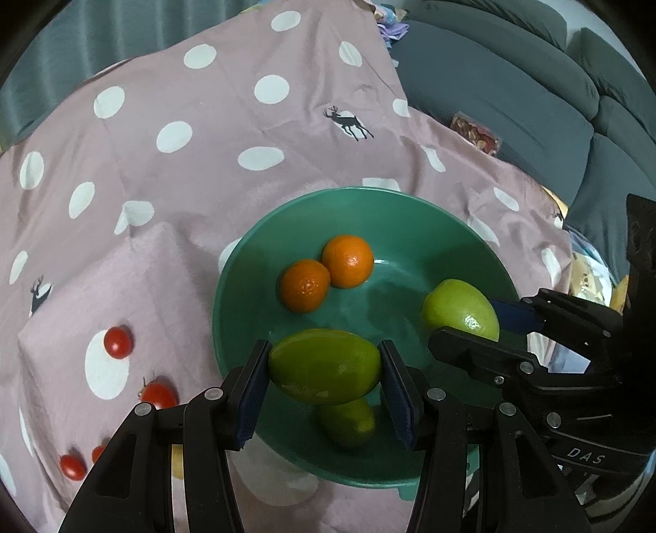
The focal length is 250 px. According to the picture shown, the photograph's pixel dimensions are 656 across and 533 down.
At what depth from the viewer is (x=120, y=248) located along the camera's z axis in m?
0.20

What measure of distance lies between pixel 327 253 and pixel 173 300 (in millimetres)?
138

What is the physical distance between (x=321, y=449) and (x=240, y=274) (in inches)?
4.75

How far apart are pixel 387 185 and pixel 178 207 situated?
280mm

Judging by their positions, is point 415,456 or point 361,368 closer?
point 361,368

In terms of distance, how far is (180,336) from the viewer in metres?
0.17

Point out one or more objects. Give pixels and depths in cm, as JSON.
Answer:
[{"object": "green mango", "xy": [324, 366], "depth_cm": 9.6}, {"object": "bowl", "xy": [229, 311], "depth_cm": 14.1}, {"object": "small green fruit", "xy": [349, 422], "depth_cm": 14.1}]

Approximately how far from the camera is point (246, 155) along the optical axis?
1.095 ft

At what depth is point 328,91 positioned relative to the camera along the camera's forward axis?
1.285ft

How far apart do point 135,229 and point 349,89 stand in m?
0.46

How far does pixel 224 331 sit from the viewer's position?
0.13 m

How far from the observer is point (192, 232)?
235 millimetres

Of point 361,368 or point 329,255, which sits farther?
point 329,255

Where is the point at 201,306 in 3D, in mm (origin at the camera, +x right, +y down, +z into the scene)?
(-95, 21, 176)

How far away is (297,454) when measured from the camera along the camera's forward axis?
0.10m

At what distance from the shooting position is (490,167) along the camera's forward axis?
43.0 centimetres

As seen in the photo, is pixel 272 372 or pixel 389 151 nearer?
pixel 272 372

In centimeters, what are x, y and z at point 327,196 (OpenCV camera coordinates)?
(0.2, -6.6, 19.2)
